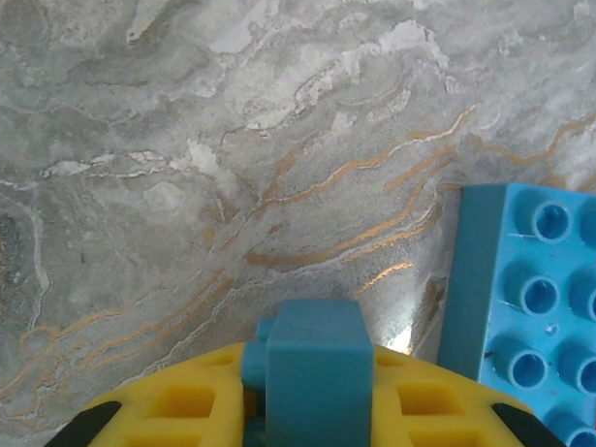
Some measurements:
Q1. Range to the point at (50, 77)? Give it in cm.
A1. 9 cm, roughly.

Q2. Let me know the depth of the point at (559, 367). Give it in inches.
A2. Close to 3 in.

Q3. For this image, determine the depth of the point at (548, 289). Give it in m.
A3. About 0.08 m from the camera.

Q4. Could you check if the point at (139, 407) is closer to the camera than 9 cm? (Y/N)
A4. Y

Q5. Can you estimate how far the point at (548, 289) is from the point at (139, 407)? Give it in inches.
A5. 3 in or so.

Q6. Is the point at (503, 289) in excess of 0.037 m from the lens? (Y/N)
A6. Y

